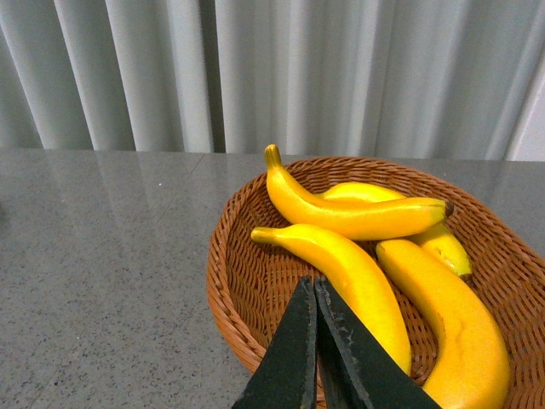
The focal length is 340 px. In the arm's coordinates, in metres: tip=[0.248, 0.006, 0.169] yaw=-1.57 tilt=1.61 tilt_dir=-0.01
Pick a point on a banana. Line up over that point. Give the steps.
Banana: pixel (470, 374)
Spot straight below the gripper: below the image
Gap right in the image: about 0.103 m
Gap up in the image: about 0.048 m
Image right, in the arm's axes = (cos(yaw), sin(yaw)) = (cos(-1.57), sin(-1.57)) = (0.001, -1.000)
Image up, in the arm's axes = (-sin(yaw), cos(yaw)) = (1.000, 0.001)
Move = gap right * image right + gap up * image up = 0.103 * (0.001, -1.000) + 0.048 * (1.000, 0.001) = (0.048, -0.103) m
Goal = tip + move = (0.248, 0.006) + (0.048, -0.103) = (0.296, -0.097) m
Length of the move = sqrt(0.048^2 + (-0.103)^2) = 0.114 m
Already lined up (within 0.02 m)? 0.114 >= 0.02, so no
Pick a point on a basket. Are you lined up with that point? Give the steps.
Basket: pixel (252, 277)
Spot straight below the gripper: below the image
Gap right in the image: about -0.029 m
Gap up in the image: about 0.160 m
Image right, in the arm's axes = (cos(yaw), sin(yaw)) = (cos(-1.57), sin(-1.57)) = (0.001, -1.000)
Image up, in the arm's axes = (-sin(yaw), cos(yaw)) = (1.000, 0.001)
Move = gap right * image right + gap up * image up = -0.029 * (0.001, -1.000) + 0.160 * (1.000, 0.001) = (0.160, 0.029) m
Goal = tip + move = (0.248, 0.006) + (0.160, 0.029) = (0.408, 0.035) m
Length of the move = sqrt(0.160^2 + 0.029^2) = 0.163 m
Lined up (within 0.02 m)? 0.163 >= 0.02, so no
